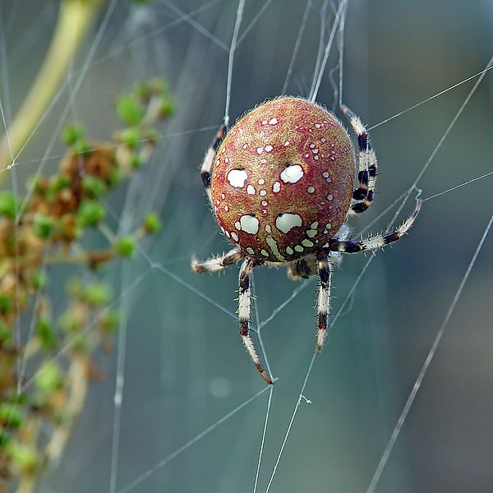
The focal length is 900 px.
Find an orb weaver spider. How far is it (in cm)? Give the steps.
Position in the image: (290, 197)
Opposite edges: (268, 382), (302, 99)
Apparent size = √((302 - 268)² + (382 - 99)²) = 285 px
Actual size ≈ 2.6 cm
Depth = focal length × actual size / apparent size = 900 × 2.6 / 285 = 8.2 cm
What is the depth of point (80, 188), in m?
0.085
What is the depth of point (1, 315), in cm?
8.0
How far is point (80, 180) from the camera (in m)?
0.086
